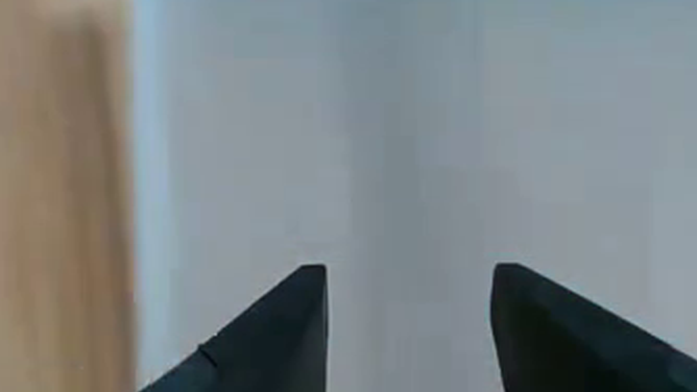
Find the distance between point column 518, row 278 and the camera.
0.098 metres
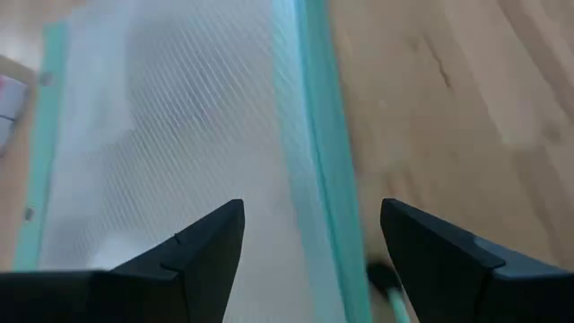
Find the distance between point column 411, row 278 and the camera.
0.087 metres
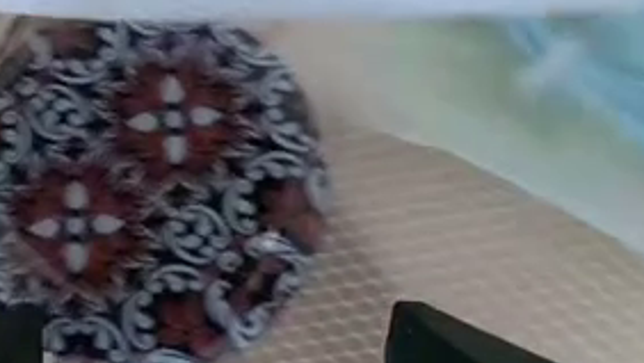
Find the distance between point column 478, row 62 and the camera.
0.166 metres
